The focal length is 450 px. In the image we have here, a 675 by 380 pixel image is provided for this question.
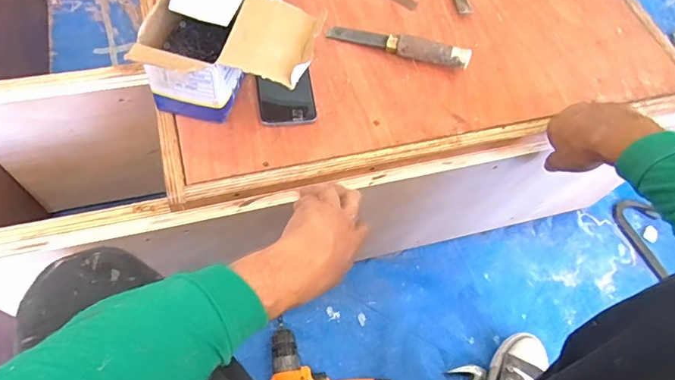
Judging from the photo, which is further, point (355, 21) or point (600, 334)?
point (355, 21)

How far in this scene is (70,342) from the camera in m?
0.261

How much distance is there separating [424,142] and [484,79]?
0.505 feet

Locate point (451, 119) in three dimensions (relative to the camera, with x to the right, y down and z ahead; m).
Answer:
(0.152, -0.094, 0.621)

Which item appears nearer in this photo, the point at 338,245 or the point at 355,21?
the point at 338,245

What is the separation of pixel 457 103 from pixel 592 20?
0.304m

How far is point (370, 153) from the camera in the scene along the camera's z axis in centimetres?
58.1

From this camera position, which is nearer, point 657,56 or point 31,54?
point 657,56

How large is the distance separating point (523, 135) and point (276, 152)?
0.338m

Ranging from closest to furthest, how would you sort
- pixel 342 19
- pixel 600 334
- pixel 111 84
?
pixel 600 334
pixel 111 84
pixel 342 19

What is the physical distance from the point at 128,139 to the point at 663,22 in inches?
56.92

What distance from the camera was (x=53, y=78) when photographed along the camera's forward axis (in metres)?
0.595

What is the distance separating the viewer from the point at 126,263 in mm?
356

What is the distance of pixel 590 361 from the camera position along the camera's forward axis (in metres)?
0.411

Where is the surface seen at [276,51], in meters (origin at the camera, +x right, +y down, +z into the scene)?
(-0.069, -0.153, 0.504)

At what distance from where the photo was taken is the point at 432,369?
784mm

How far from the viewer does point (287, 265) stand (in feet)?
1.201

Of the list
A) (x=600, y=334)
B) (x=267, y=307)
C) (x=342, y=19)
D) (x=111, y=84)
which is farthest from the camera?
(x=342, y=19)

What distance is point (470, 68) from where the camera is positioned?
670 millimetres

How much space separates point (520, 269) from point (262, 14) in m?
0.668

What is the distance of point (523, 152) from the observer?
636 mm

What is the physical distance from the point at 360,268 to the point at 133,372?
0.601 meters

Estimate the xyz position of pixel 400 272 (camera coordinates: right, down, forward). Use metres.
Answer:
(0.119, 0.158, 0.853)
